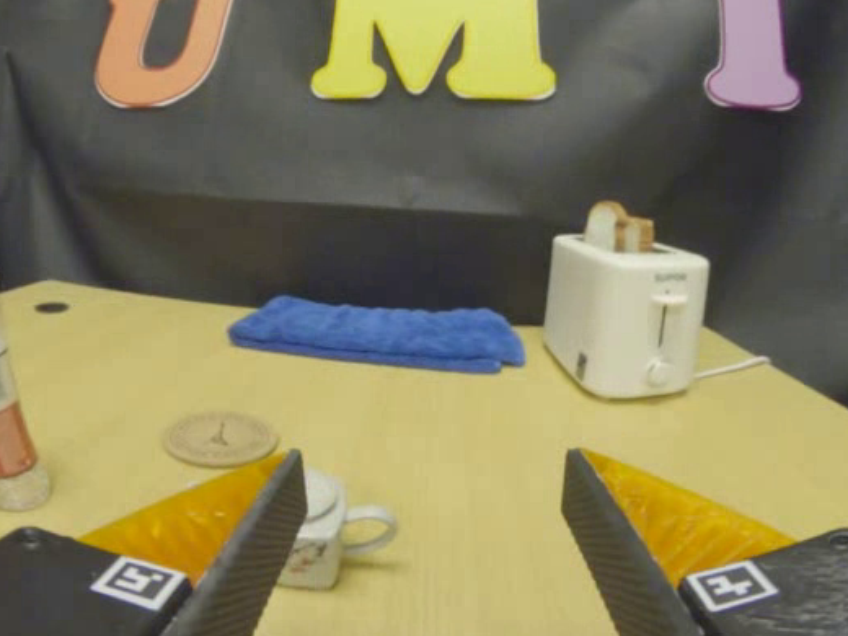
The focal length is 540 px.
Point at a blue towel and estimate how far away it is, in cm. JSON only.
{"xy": [463, 340], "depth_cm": 69.9}
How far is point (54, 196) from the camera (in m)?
0.839
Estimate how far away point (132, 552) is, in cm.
8.0
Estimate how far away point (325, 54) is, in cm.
76.8
